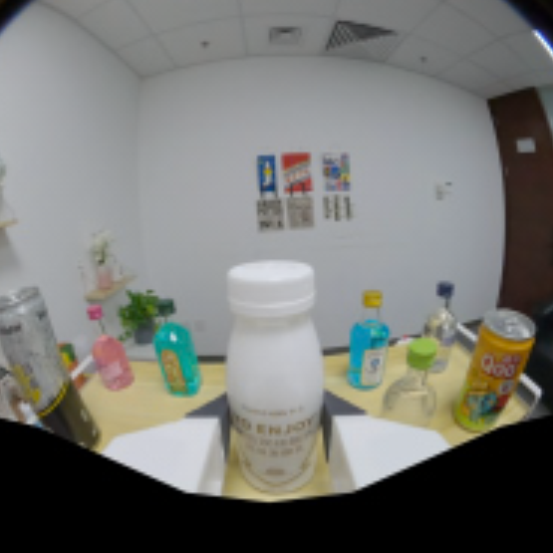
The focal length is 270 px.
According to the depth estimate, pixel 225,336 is 7 feet from the camera.
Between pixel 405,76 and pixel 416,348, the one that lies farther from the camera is pixel 405,76.
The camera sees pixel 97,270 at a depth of 4 feet.
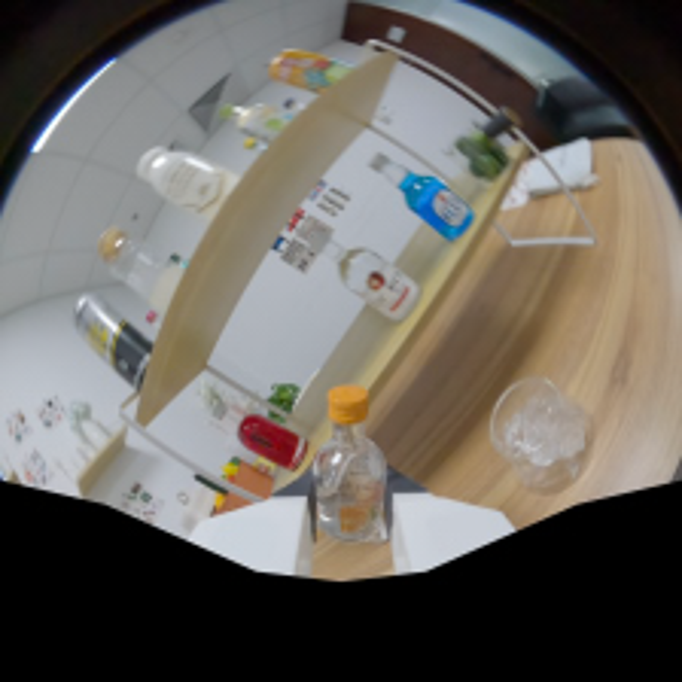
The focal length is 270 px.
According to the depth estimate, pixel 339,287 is 7 feet from the camera.
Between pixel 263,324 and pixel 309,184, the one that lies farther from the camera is pixel 263,324.
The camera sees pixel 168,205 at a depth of 6 feet.
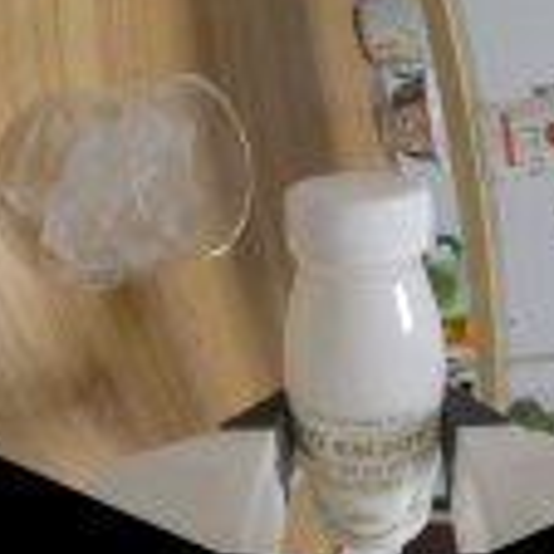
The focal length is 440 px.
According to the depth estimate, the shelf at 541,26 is 5 feet from the camera.
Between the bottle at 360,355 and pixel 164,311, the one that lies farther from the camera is pixel 164,311.
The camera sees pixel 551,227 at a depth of 6 feet.
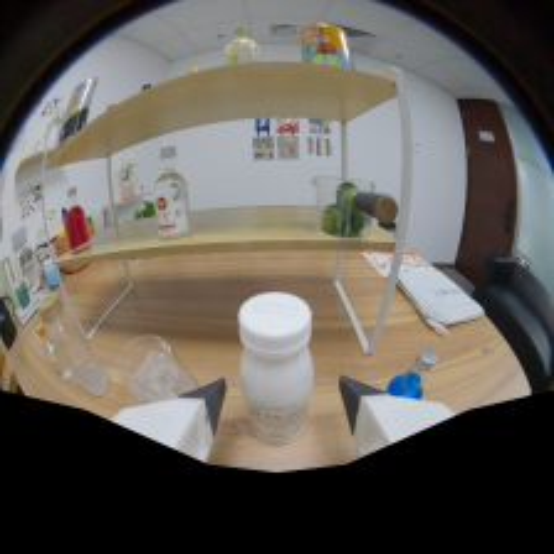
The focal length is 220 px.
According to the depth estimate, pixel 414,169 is 6 feet from the camera.
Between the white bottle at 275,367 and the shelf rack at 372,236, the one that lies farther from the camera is the shelf rack.
